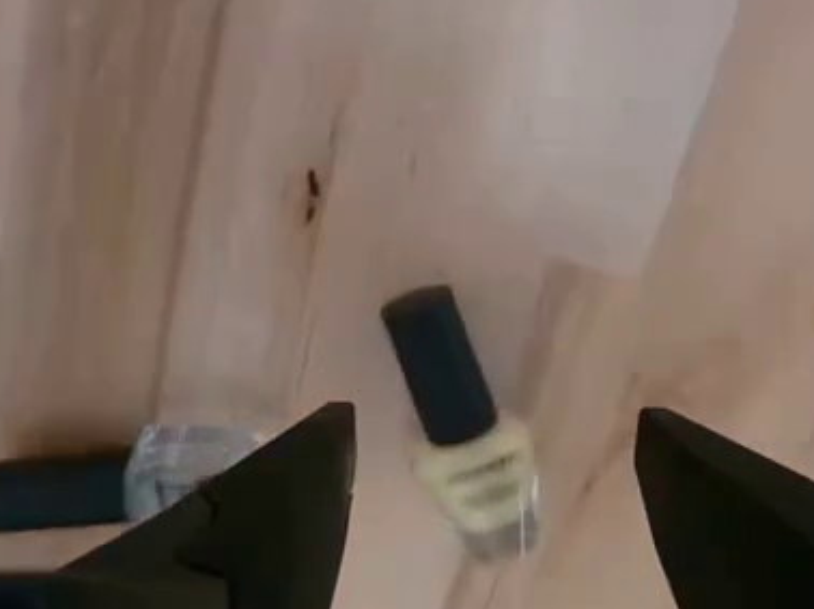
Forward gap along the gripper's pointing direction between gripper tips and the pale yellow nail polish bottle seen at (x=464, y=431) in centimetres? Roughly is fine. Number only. 4
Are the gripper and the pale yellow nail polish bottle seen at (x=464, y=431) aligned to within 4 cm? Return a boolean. True
